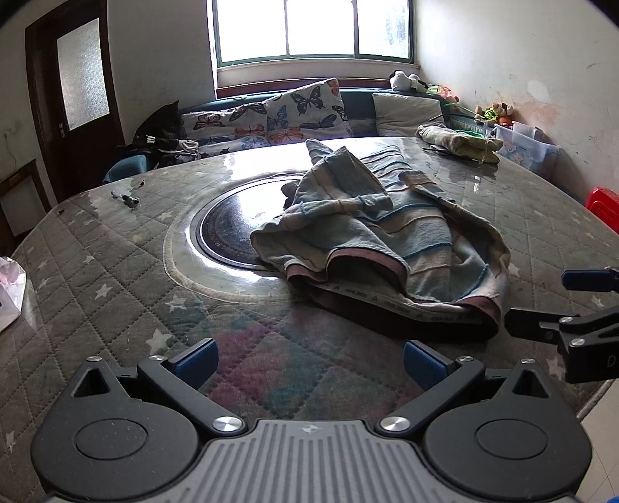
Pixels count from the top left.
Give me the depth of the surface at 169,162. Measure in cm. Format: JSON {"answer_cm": 138.9}
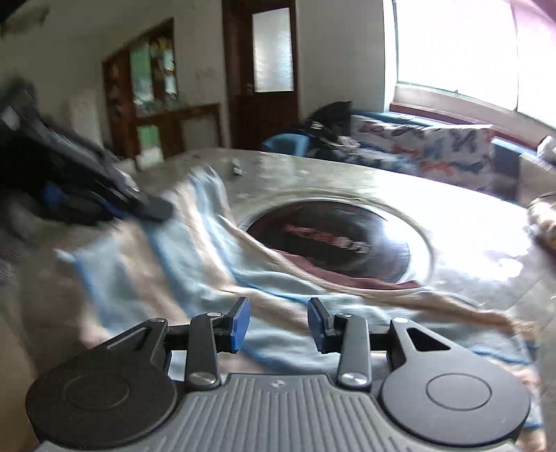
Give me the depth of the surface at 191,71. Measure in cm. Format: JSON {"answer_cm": 249.6}
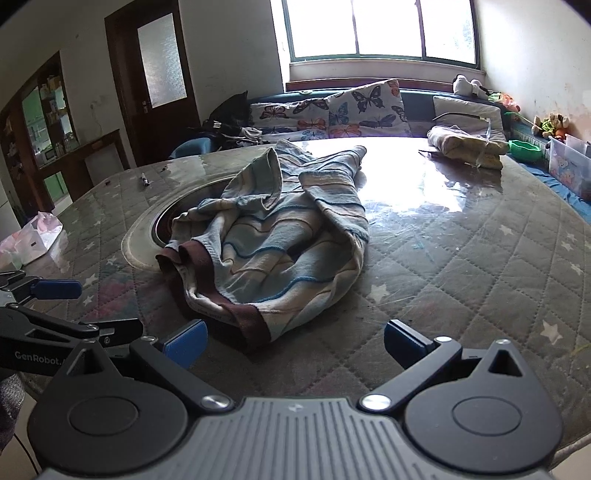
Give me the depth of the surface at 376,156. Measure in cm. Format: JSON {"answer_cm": 50.9}
